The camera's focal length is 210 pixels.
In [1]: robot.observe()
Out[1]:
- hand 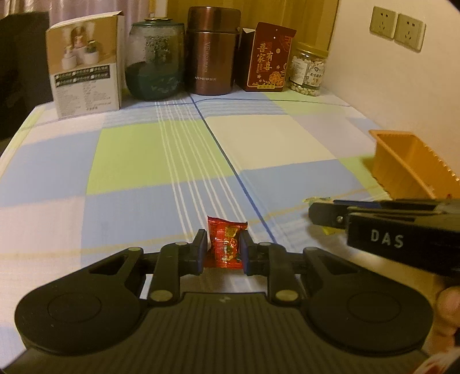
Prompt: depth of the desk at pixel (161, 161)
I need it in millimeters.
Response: In this image, the depth of the desk at pixel (161, 161) is roughly 257 mm.

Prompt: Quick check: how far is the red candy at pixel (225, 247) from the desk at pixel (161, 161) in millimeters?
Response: The red candy at pixel (225, 247) and the desk at pixel (161, 161) sit about 153 mm from each other.

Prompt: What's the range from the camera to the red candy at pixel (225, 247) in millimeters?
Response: The picture puts the red candy at pixel (225, 247) at a depth of 146 mm.

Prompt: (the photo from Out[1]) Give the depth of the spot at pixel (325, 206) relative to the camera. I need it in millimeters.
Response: The spot at pixel (325, 206) lies at roughly 160 mm from the camera.

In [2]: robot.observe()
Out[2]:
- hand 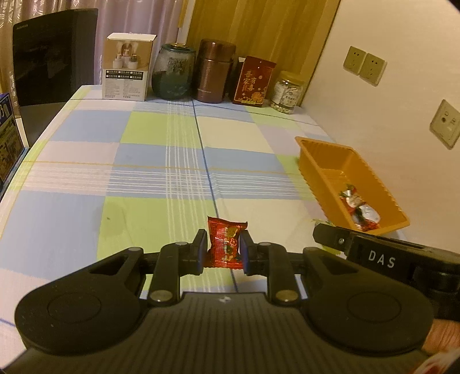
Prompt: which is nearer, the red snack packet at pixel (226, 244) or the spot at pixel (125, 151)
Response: Of the red snack packet at pixel (226, 244) and the spot at pixel (125, 151), nearest the camera position is the red snack packet at pixel (226, 244).

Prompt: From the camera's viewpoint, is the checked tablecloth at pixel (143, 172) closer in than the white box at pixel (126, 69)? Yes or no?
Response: yes

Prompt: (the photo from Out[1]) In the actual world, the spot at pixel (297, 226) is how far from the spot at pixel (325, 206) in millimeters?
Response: Straight-line distance, the spot at pixel (297, 226) to the spot at pixel (325, 206): 53 mm.

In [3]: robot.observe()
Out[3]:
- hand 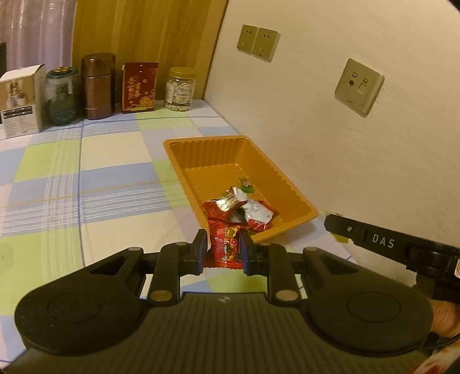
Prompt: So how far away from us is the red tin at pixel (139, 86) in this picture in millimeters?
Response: The z-distance from the camera to the red tin at pixel (139, 86) is 571 mm.

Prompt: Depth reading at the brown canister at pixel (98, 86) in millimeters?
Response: Looking through the camera, the brown canister at pixel (98, 86) is about 496 mm away.

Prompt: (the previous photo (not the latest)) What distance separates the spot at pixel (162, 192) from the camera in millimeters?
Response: The spot at pixel (162, 192) sits 339 mm from the camera.

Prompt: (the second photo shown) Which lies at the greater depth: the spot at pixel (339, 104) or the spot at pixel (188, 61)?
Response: Comparing how far the spot at pixel (339, 104) and the spot at pixel (188, 61) are from the camera, the farther is the spot at pixel (339, 104).

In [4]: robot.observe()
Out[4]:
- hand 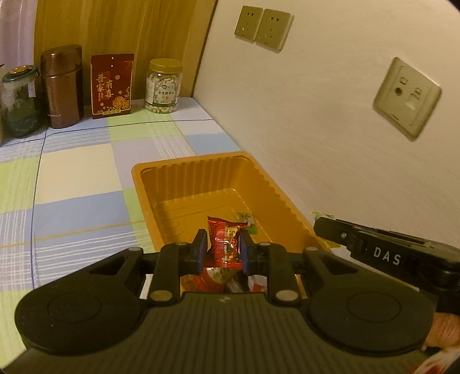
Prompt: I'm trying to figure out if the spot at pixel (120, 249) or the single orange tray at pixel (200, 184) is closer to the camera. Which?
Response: Of the single orange tray at pixel (200, 184) and the spot at pixel (120, 249), the one nearer the lens is the spot at pixel (120, 249).

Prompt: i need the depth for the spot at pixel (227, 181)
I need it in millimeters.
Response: Judging by eye, the spot at pixel (227, 181) is 390 mm from the camera.

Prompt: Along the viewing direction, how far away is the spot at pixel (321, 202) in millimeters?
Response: From the viewpoint of this photo, the spot at pixel (321, 202) is 355 mm away.

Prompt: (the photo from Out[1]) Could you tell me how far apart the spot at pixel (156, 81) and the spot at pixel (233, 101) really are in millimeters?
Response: In the real scene, the spot at pixel (156, 81) and the spot at pixel (233, 101) are separated by 160 mm, point to point.

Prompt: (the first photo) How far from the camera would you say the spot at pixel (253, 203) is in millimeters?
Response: Judging by eye, the spot at pixel (253, 203) is 225 mm from the camera.

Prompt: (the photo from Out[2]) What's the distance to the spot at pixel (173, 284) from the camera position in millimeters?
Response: Measured from the camera, the spot at pixel (173, 284) is 68 mm away.

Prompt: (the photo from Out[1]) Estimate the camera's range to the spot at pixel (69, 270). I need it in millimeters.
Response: The depth at the spot at pixel (69, 270) is 137 mm.

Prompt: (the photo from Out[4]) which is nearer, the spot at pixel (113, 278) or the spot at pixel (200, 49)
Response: Of the spot at pixel (113, 278) and the spot at pixel (200, 49), nearest the camera position is the spot at pixel (113, 278).

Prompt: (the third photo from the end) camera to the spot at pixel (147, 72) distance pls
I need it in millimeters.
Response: The depth at the spot at pixel (147, 72) is 498 mm.

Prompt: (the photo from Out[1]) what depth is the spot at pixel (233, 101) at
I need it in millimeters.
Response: Along the camera's viewing axis, the spot at pixel (233, 101) is 416 mm out.

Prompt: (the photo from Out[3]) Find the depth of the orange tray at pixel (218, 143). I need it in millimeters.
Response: Measured from the camera, the orange tray at pixel (218, 143) is 485 mm away.

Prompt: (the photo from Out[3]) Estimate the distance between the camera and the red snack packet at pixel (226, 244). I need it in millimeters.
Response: The red snack packet at pixel (226, 244) appears at a camera distance of 146 mm.

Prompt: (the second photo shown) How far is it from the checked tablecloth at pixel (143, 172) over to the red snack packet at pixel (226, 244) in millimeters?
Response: The checked tablecloth at pixel (143, 172) and the red snack packet at pixel (226, 244) sit about 259 mm from each other.

